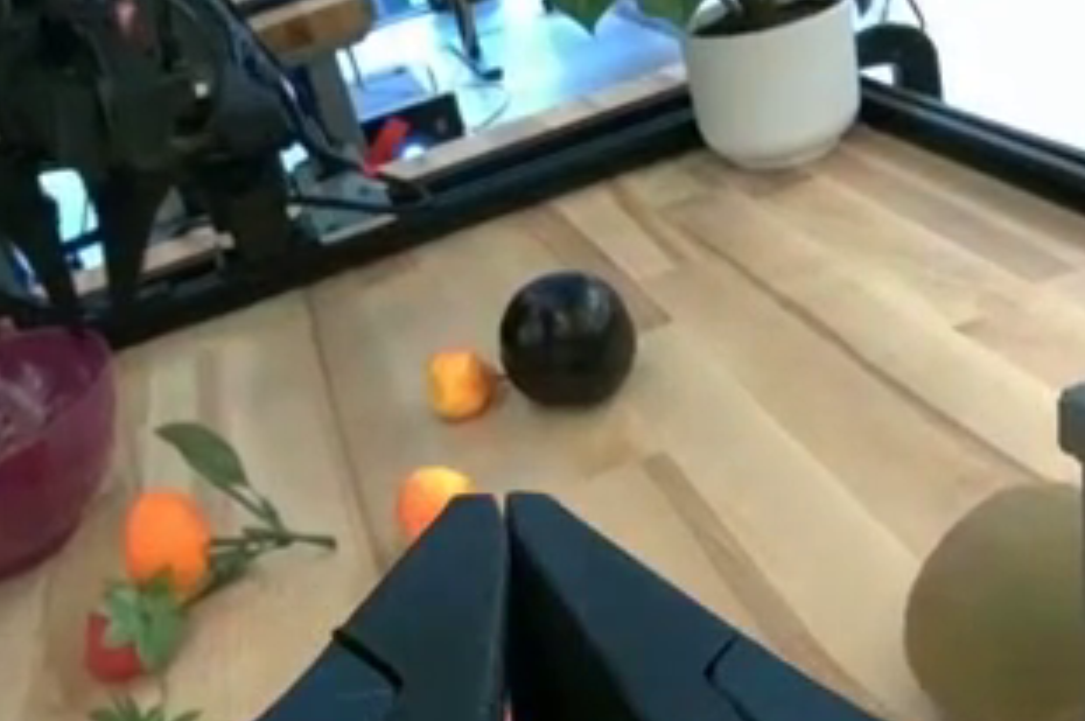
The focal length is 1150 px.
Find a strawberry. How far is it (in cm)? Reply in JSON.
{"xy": [134, 628], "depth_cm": 41.2}
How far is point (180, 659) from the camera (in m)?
0.422
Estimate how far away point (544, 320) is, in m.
0.484
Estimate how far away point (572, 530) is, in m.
0.097
